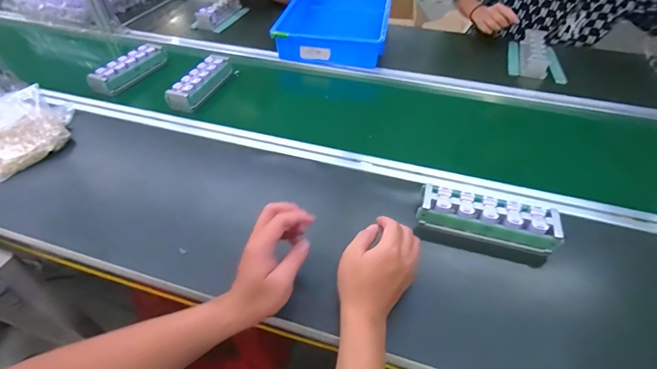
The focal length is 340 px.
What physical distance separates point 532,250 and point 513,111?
1.460 feet

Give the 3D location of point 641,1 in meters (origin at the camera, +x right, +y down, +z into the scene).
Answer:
(0.871, -0.509, 0.955)

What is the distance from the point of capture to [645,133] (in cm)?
73.5

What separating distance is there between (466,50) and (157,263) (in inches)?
43.95

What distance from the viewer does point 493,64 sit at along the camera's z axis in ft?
3.48

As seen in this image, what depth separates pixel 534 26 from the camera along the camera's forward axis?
3.384ft

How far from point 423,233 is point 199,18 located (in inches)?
37.80

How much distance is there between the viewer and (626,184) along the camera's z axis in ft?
2.54

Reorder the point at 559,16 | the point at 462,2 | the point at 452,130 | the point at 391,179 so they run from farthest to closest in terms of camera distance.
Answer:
the point at 462,2 → the point at 559,16 → the point at 452,130 → the point at 391,179

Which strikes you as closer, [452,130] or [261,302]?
[261,302]

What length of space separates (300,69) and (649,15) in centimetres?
99.6

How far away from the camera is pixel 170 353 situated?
0.36 meters

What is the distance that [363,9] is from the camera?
1174 mm

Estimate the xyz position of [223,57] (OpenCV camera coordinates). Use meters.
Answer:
(-0.267, -0.322, 0.870)

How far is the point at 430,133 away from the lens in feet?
3.03

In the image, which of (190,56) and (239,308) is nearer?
(239,308)

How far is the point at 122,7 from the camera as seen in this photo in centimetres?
116.5

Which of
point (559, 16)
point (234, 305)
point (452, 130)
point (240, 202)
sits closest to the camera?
point (234, 305)

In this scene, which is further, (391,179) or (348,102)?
(348,102)

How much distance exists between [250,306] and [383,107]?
0.70 meters

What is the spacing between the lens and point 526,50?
39.56 inches

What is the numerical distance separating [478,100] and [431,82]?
124mm

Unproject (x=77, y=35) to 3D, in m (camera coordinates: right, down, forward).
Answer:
(-0.809, -0.480, 1.106)
